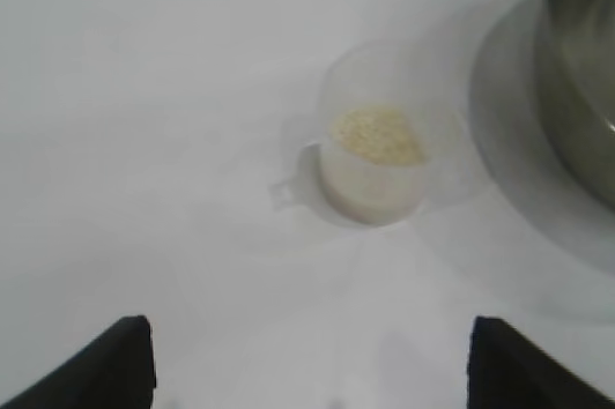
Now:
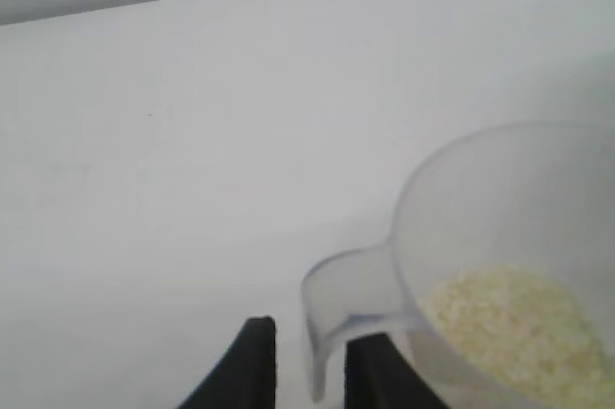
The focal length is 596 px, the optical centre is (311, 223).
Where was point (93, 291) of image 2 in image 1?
[151, 108]
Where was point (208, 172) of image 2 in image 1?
[208, 28]
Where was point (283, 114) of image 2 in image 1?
out of view
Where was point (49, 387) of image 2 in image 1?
[140, 161]
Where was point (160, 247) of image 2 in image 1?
[185, 81]
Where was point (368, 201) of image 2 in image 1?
[310, 51]
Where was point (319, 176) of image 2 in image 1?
[280, 32]
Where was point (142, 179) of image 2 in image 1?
[165, 32]
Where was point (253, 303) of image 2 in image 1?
[245, 116]
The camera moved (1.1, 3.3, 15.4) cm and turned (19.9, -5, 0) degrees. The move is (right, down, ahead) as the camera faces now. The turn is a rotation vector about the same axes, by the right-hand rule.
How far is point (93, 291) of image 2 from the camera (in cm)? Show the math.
Same point in image 1: (151, 108)
Lens distortion: small
Without the rotation = (151, 108) rotated by (-19.9, 5, 0) degrees = (207, 317)
Shift in x = 207 − 93 = 114 px
Pixels from centre = 207 − 311 = -104 px
Depth = (focal length × move right − pixels from centre × move ahead) ÷ shift = (596 × 1.1 − (-104) × 15.4) ÷ 114 = (655.6 − (-1601.6)) ÷ 114 = 2257.2 ÷ 114 = 19.8 cm
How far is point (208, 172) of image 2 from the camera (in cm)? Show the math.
Same point in image 1: (208, 28)
Lens distortion: small
Without the rotation = (208, 28) rotated by (-19.9, 5, 0) degrees = (265, 243)
Shift in y = 243 − 172 = 71 px
Pixels from centre = 243 − 223 = 20 px
Depth = (focal length × move down − pixels from centre × move ahead) ÷ shift = (596 × 3.3 − 20 × 15.4) ÷ 71 = (1966.8 − 308) ÷ 71 = 1658.8 ÷ 71 = 23.4 cm
